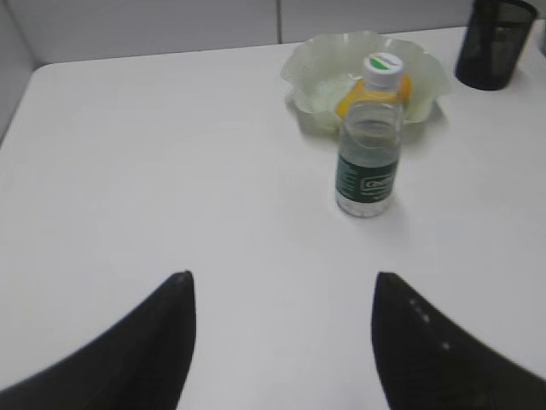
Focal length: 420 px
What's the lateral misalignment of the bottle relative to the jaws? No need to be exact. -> Right 8 centimetres
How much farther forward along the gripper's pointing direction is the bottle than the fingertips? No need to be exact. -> Around 27 centimetres
